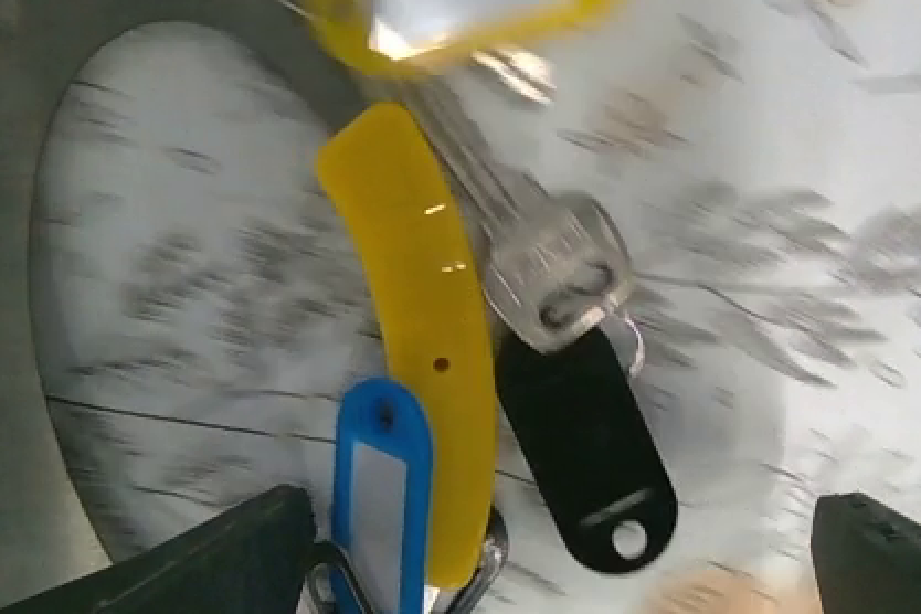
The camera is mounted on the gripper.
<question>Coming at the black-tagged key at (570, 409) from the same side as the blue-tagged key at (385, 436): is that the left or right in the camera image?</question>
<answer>left</answer>
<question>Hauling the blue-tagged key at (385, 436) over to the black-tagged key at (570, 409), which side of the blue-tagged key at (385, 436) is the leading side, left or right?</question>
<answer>right</answer>
